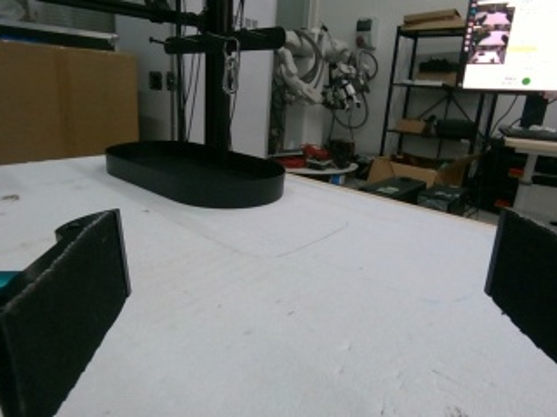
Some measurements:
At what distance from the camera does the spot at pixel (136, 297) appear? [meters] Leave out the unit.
0.236
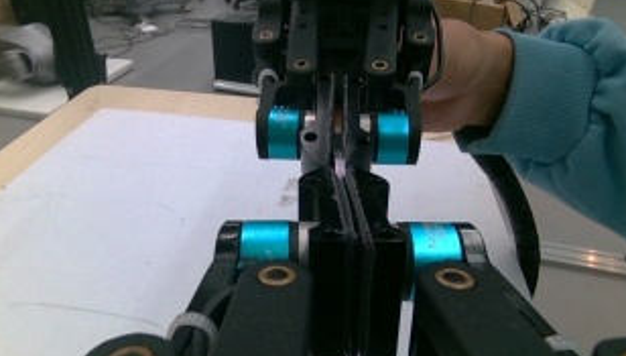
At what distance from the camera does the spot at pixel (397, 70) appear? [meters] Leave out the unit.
0.159
